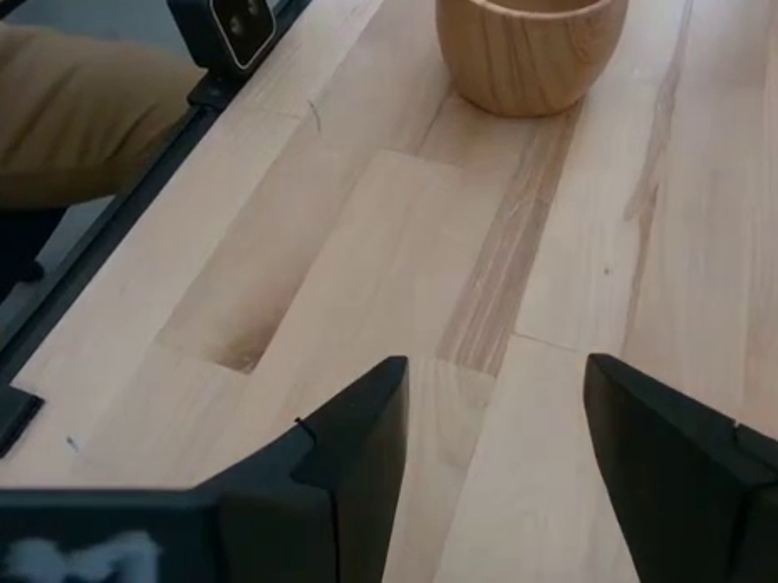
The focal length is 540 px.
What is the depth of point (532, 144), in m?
0.281
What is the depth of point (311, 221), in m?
0.257
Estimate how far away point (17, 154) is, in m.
0.563
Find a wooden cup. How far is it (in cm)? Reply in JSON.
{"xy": [534, 39], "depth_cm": 24.1}
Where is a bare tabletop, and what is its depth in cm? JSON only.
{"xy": [458, 299], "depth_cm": 23.6}
